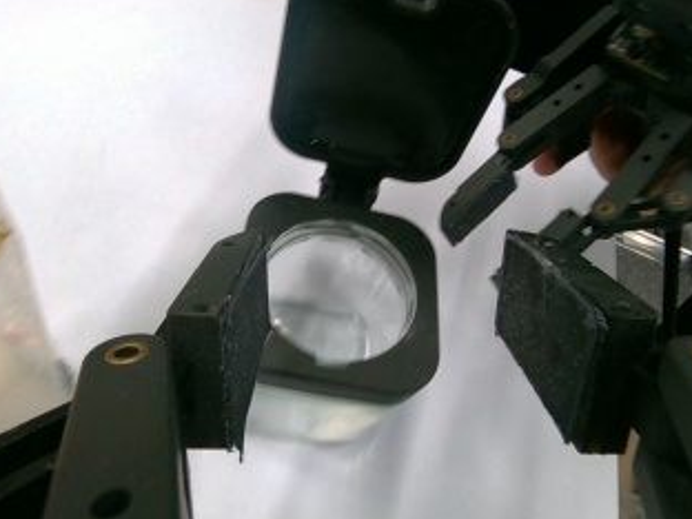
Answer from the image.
The surface at [134, 344] lies at roughly 7.1 cm from the camera.
Given the surface at [371, 344] and the surface at [602, 63], the farther one from the lens is the surface at [602, 63].
The surface at [495, 27] is at a depth of 14.5 cm.
